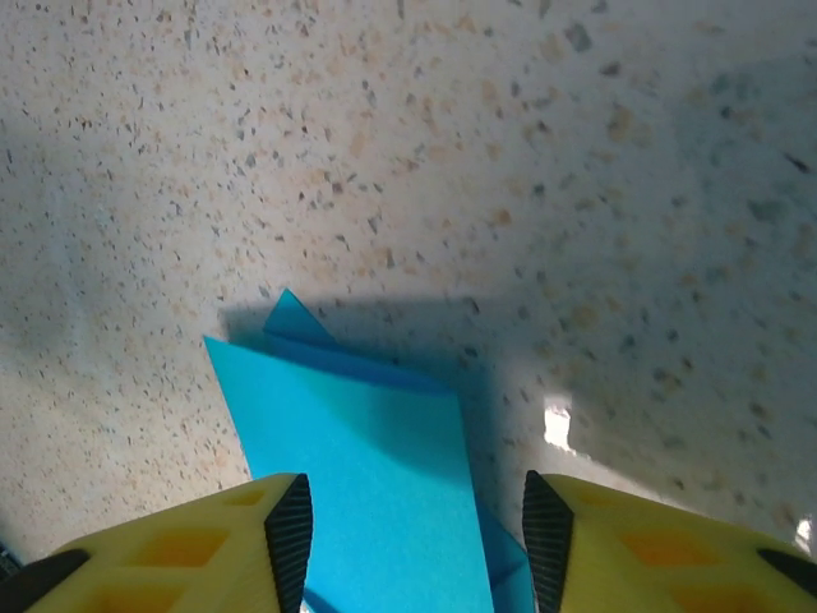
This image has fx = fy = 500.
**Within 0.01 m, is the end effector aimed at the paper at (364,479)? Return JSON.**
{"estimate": false}

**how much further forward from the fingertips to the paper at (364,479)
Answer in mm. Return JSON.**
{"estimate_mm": 23}

